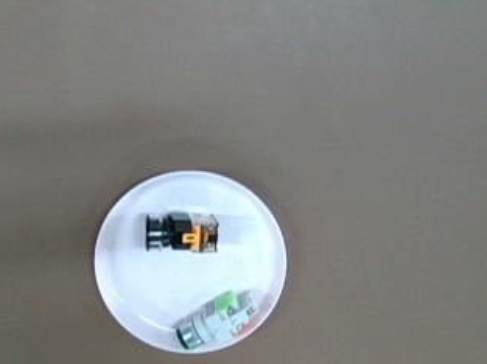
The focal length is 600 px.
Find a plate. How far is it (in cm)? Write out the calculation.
Location: (153, 290)
Edges: (95, 262), (285, 262)
Apparent size = 285 − 95 = 190 px
Real size ≈ 18.5 cm
Distance from the camera = focal length × real size / apparent size = 600 × 18.5 / 190 = 58.4 cm
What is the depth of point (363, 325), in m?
0.61
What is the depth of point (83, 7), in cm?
55.1
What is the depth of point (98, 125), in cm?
57.3
